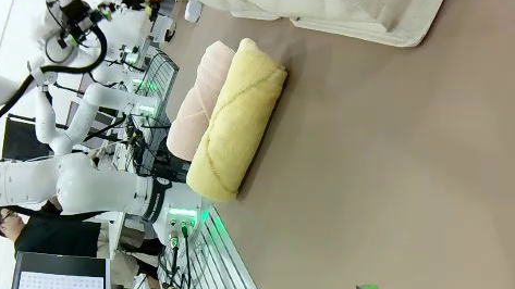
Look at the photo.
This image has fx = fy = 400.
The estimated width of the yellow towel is 3 inches.
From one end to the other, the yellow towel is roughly 9 inches.
